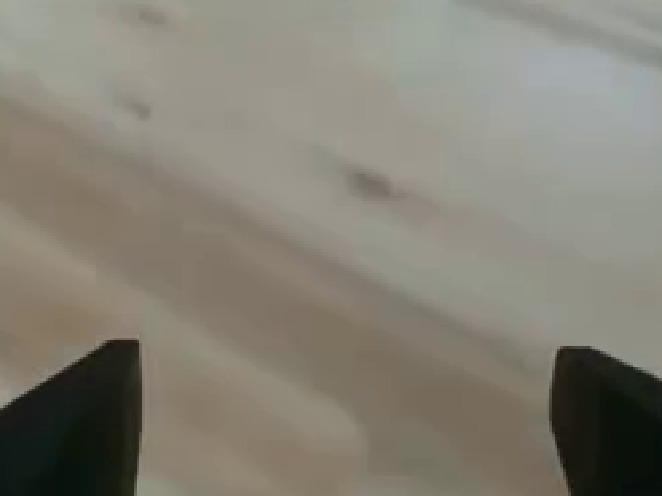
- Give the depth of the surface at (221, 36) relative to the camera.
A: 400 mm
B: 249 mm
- B
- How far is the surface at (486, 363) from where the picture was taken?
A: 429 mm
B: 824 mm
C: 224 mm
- C
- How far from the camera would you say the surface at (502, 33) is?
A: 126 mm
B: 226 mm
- B
